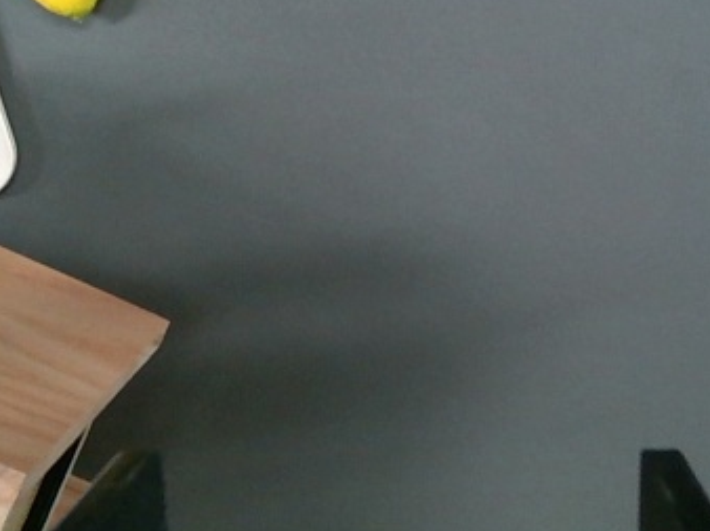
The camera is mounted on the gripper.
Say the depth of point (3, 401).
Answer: Roughly 12.1 inches.
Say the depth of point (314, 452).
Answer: Roughly 24.8 inches.
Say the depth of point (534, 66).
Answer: Roughly 20.4 inches.
